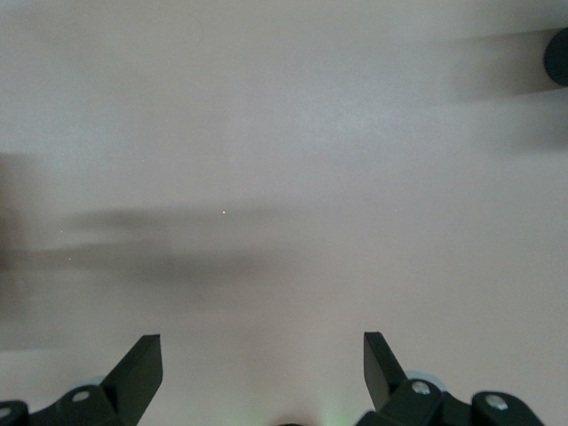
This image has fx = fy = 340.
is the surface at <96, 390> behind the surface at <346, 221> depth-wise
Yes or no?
no
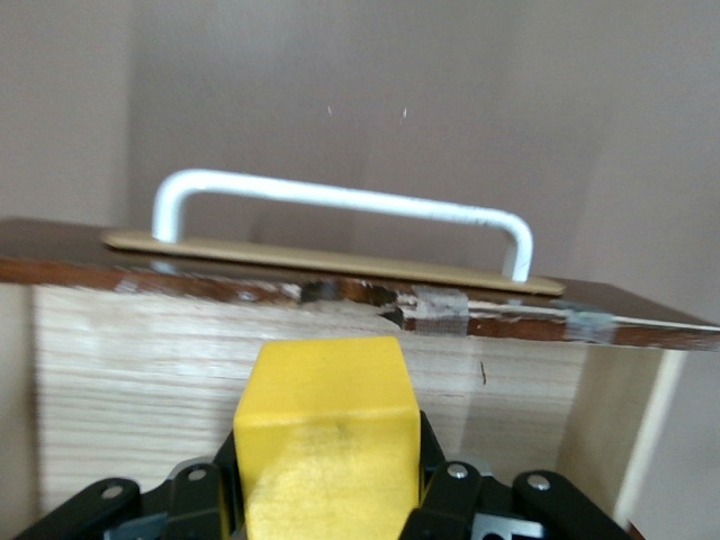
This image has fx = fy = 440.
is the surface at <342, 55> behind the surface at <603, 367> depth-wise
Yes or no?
yes
